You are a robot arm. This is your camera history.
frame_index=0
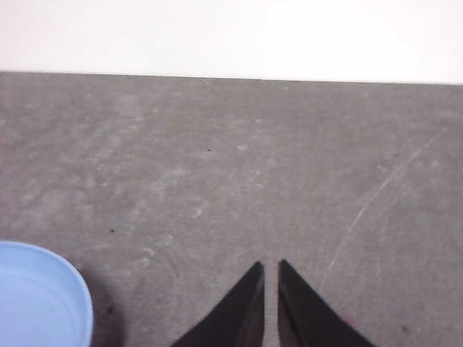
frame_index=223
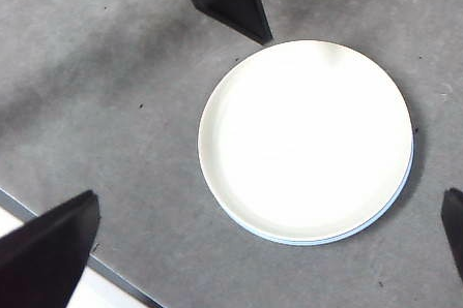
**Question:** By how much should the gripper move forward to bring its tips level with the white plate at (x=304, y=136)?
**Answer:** approximately 31.4cm

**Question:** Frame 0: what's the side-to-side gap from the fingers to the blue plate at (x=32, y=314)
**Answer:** left by 15.7cm

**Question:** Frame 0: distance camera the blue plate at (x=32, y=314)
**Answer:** approximately 25.0cm

